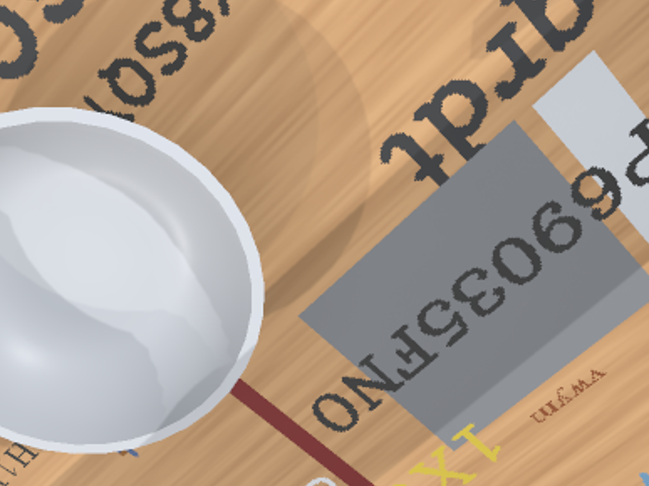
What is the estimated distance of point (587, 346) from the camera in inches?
8.68

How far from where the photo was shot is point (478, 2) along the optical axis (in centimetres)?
17.9

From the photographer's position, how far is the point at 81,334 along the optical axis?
192mm

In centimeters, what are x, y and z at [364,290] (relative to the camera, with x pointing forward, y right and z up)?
(20.4, 1.1, -1.4)

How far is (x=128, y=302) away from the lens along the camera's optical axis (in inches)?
7.51

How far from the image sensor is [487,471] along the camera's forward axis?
0.23 meters

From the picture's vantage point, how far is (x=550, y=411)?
0.23 metres

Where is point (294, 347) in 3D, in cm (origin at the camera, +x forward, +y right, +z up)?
(20.8, -0.9, -3.1)

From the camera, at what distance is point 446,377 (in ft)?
0.72

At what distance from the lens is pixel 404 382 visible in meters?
0.22

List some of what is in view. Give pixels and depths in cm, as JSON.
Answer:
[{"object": "bowl", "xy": [69, 280], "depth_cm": 18.6}]

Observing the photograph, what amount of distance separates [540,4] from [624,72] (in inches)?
1.14
